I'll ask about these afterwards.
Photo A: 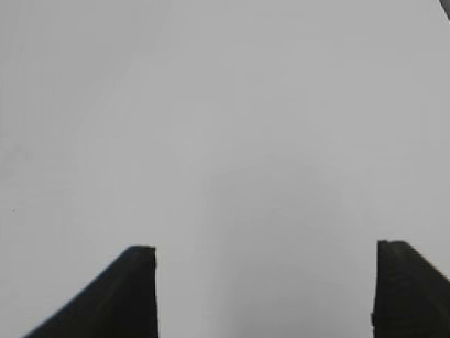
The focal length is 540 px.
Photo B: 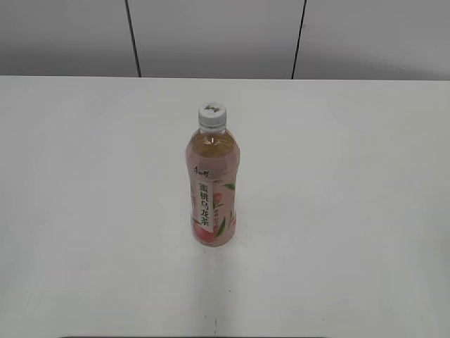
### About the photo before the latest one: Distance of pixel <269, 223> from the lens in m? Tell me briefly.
The camera is 0.394 meters from pixel <269, 223>.

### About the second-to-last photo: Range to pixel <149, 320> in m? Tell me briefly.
That's 0.112 meters.

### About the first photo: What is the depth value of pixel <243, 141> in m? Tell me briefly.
Depth: 0.441 meters.

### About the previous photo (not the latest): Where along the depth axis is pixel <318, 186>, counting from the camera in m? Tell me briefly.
0.411 meters from the camera.

